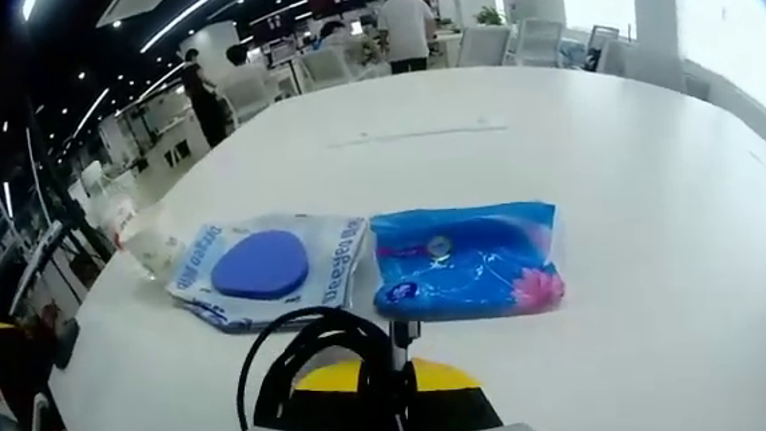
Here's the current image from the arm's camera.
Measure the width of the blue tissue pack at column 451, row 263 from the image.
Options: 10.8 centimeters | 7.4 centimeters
7.4 centimeters
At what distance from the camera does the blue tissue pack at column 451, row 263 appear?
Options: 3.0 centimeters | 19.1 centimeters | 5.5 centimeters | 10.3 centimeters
19.1 centimeters
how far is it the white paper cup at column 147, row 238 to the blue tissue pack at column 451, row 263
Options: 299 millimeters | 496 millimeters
299 millimeters
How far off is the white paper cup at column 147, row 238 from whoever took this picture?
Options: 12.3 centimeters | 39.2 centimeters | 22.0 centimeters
22.0 centimeters
